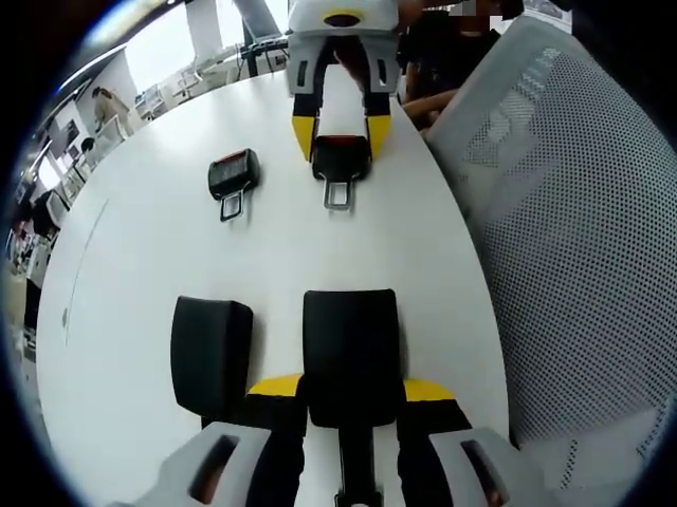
How long would a straight line from point 428,214 to point 218,251 be, in cm? Just the number.
17.9
Could you tell me how far apart point 232,163 and point 358,267 really are, in cm? Just the number.
15.6
how far away is point 376,249 from the camera in this shot
Use cm. Just the number.
16.3
Point 218,251 is how far from the camera, in cm? Just the number.
16.2
Find the depth of point 317,123. Use cm. Just the number.
18.0
What's the straight distance from point 187,217 over to point 317,123, in cm? Just the number.
15.8
depth from camera for point 428,214
Use cm. Just the number.
17.9
